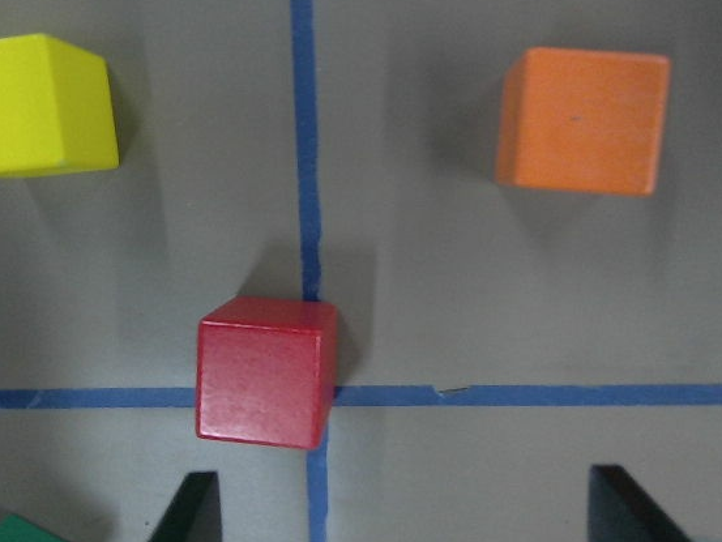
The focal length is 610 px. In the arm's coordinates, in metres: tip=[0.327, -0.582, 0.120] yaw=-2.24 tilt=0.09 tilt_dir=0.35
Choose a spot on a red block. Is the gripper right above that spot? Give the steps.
Red block: pixel (266, 350)
Going straight down, the gripper lands at: (401, 369)
Offset right in the image ≈ -0.052 m
Offset up in the image ≈ 0.020 m
Image right, in the arm's axes = (cos(yaw), sin(yaw)) = (cos(-2.24), sin(-2.24)) = (-0.620, -0.784)
Image up, in the arm's axes = (-sin(yaw), cos(yaw)) = (0.784, -0.620)
Move = offset right · image right + offset up · image up = -0.052 · (-0.620, -0.784) + 0.020 · (0.784, -0.620) = (0.048, 0.028) m
Goal = tip + move = (0.327, -0.582) + (0.048, 0.028) = (0.375, -0.554) m
Length of the move = √(0.048² + 0.028²) = 0.056 m
Lined up (within 0.02 m)? 0.056 ≥ 0.02, so no
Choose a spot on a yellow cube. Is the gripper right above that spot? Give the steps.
Yellow cube: pixel (22, 102)
Going straight down, the gripper lands at: (401, 369)
Offset right in the image ≈ -0.139 m
Offset up in the image ≈ 0.117 m
Image right, in the arm's axes = (cos(yaw), sin(yaw)) = (cos(-2.24), sin(-2.24)) = (-0.620, -0.784)
Image up, in the arm's axes = (-sin(yaw), cos(yaw)) = (0.784, -0.620)
Move = offset right · image right + offset up · image up = -0.139 · (-0.620, -0.784) + 0.117 · (0.784, -0.620) = (0.178, 0.036) m
Goal = tip + move = (0.327, -0.582) + (0.178, 0.036) = (0.505, -0.546) m
Length of the move = √(0.178² + 0.036²) = 0.182 m
Lined up (within 0.02 m)? 0.182 ≥ 0.02, so no
